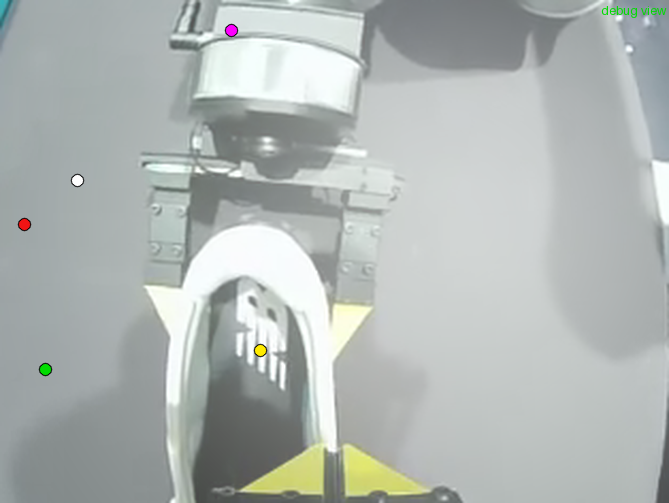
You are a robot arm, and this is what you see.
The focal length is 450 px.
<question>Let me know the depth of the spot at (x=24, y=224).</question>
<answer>The depth of the spot at (x=24, y=224) is 26.4cm.</answer>
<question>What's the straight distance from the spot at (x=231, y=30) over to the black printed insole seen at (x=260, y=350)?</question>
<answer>The black printed insole seen at (x=260, y=350) lies at a distance from the spot at (x=231, y=30) of about 16.2cm.</answer>
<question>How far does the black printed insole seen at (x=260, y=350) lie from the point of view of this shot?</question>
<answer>The image puts the black printed insole seen at (x=260, y=350) at a depth of 23.8cm.</answer>
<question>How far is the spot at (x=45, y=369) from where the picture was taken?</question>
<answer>The camera sees the spot at (x=45, y=369) at a depth of 25.1cm.</answer>
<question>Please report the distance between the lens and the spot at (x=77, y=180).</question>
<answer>The spot at (x=77, y=180) lies at roughly 27.6cm from the camera.</answer>
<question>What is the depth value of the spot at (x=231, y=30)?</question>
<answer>From the lens, the spot at (x=231, y=30) is about 18.1cm away.</answer>
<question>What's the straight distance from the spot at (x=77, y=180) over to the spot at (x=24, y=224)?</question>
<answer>Straight-line distance, the spot at (x=77, y=180) to the spot at (x=24, y=224): 5.1cm.</answer>
